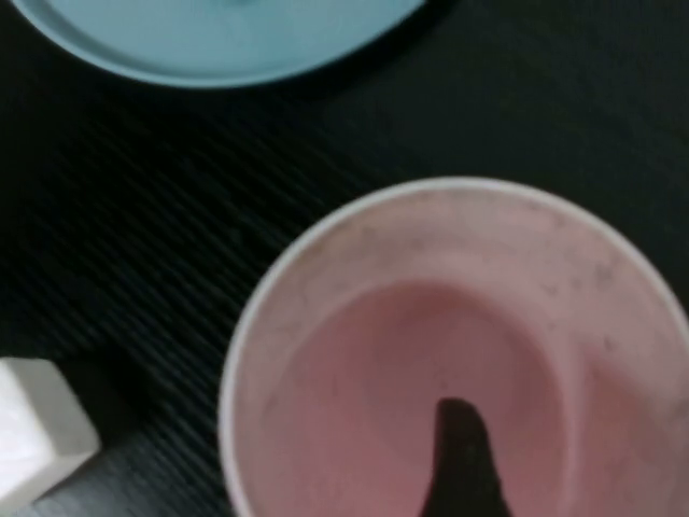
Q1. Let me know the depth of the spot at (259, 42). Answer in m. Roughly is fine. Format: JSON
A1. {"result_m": 0.23}

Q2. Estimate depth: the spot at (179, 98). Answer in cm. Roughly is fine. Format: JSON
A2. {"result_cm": 24}

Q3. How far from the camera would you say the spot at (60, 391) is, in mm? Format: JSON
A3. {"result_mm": 215}

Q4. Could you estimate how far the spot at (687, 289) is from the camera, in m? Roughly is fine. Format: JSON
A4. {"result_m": 0.20}

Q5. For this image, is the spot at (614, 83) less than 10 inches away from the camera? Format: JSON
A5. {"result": true}

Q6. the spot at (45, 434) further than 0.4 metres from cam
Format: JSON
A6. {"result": false}

